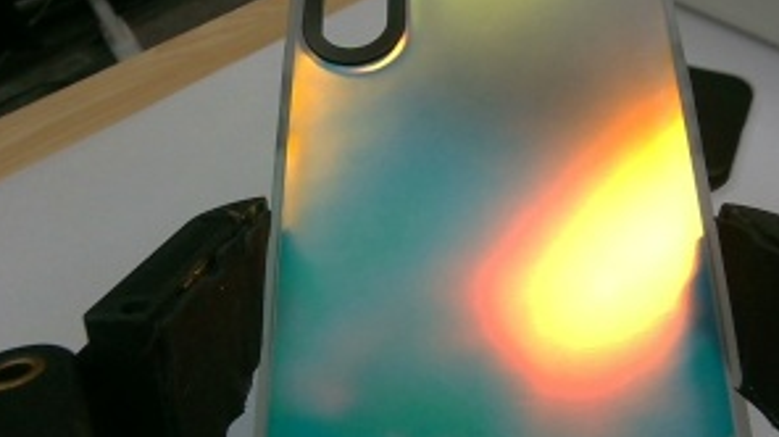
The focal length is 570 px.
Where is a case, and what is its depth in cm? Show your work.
Location: (485, 267)
Edges: (275, 225), (711, 225)
Apparent size = 711 - 275 = 436 px
True size ≈ 6.3 cm
Distance from the camera = focal length · true size / apparent size = 570 · 6.3 / 436 = 8.2 cm
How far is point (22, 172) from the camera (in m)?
0.30
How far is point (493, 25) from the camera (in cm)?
9.1
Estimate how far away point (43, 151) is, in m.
0.34
